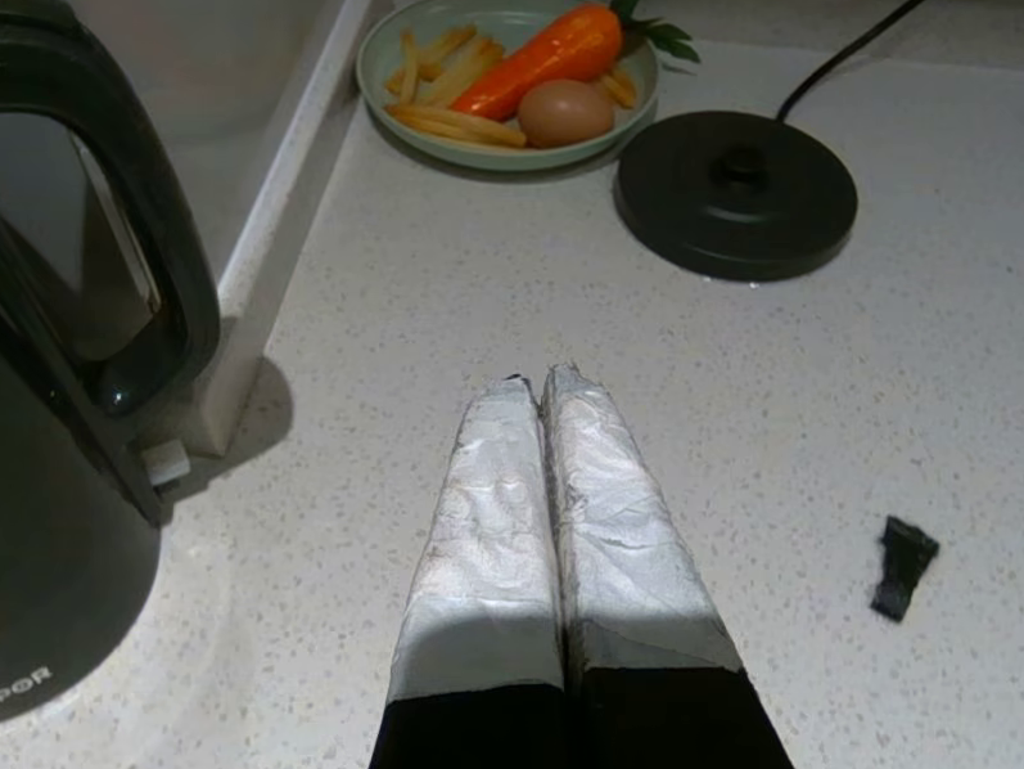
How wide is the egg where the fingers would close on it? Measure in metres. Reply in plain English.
To grasp the egg, the gripper must open about 0.039 metres.
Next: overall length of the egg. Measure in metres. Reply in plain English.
Along its longest axis, the egg measures 0.056 metres.
